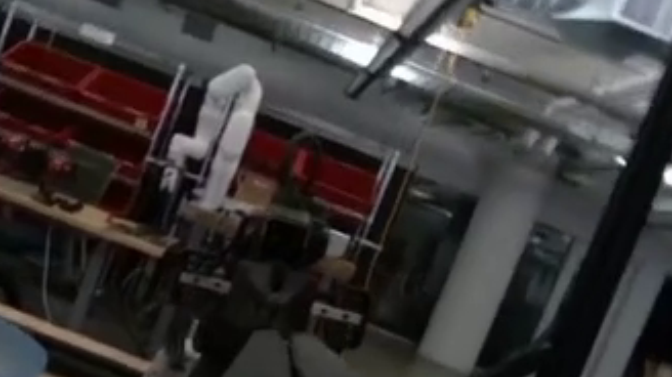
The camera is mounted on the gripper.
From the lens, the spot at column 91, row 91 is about 3.603 m away.
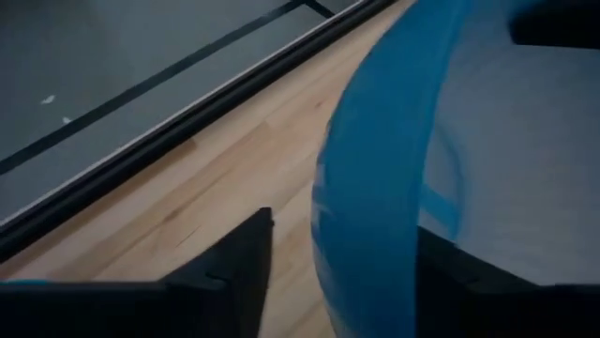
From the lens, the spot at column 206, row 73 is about 1.519 m away.
